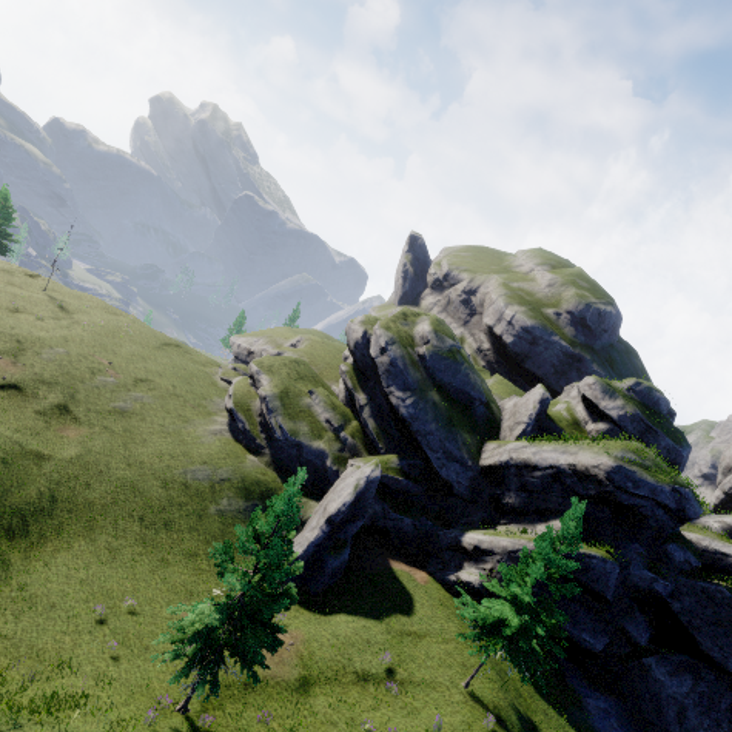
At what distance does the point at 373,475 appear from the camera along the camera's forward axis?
30.7 metres

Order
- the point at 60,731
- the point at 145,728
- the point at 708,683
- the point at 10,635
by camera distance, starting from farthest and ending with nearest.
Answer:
the point at 708,683, the point at 10,635, the point at 145,728, the point at 60,731

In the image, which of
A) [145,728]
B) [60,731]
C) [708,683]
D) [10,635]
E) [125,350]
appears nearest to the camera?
[60,731]

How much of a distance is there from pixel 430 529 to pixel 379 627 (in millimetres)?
9953

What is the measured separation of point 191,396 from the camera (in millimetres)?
43170

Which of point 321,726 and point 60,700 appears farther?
point 321,726

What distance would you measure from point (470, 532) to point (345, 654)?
1132 cm

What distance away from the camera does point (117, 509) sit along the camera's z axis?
28858 mm

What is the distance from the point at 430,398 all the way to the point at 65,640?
25.7 meters

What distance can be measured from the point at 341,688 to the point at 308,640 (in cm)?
309

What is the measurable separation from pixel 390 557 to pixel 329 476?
7.55 m

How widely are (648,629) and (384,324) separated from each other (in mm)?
26304

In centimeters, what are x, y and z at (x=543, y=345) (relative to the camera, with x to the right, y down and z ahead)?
(1950, -193, 5593)

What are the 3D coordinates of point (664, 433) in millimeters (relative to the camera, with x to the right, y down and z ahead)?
(21280, 5016, 35974)

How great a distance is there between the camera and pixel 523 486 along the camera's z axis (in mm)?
30350

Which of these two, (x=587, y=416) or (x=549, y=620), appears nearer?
(x=549, y=620)

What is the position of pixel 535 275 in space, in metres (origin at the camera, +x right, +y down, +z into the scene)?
(22.41, -11.71, 68.07)

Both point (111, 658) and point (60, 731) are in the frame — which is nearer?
point (60, 731)

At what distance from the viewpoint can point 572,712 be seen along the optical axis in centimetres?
2561

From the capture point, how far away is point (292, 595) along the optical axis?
56.4 ft

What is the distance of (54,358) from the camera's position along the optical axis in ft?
126

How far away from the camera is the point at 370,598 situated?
28.4m

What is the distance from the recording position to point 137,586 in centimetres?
2456
